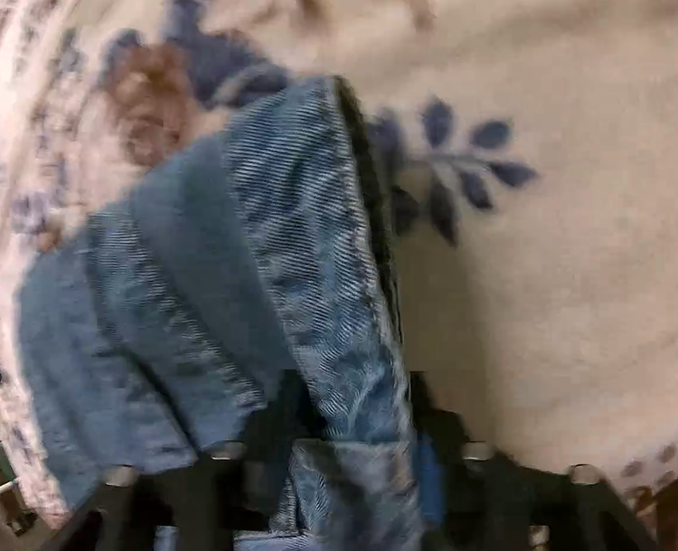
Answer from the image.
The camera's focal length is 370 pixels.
Which is nearer in depth, point (495, 323) or point (220, 500)?
point (220, 500)
Point (509, 316) — depth? Answer in cm. Number only.
12.3
Give me the depth of point (425, 3). Answer in cm. Number only.
11.8
distance from camera to point (273, 236)? Answer in cm. Number only.
9.4
How long would a straight line from point (495, 323) to point (220, 500) be? Answer in cm. Number only.
10.8
How far back from the lens is point (194, 319)? Answer in cm. Number only.
12.2
the depth at point (514, 269)? Answer in cm. Number only.
12.1
